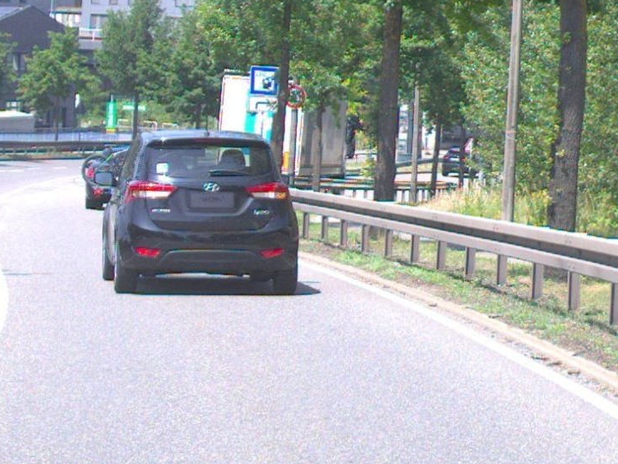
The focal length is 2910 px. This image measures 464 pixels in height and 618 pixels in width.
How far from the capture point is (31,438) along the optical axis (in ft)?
48.1

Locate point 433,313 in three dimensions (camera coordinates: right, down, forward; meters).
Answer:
(1.08, 0.70, 25.06)

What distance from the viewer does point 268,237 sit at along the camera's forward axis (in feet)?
89.4

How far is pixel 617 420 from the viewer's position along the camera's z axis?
15.5 metres

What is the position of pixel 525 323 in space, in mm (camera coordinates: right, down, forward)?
(1725, 723, 23156)

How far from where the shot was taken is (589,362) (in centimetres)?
1908

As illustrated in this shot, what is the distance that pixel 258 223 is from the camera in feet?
89.3

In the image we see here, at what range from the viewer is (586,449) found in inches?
555

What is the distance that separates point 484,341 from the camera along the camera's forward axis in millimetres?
21636

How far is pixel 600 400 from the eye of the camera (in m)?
16.8

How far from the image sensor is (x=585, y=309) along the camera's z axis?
80.6 ft
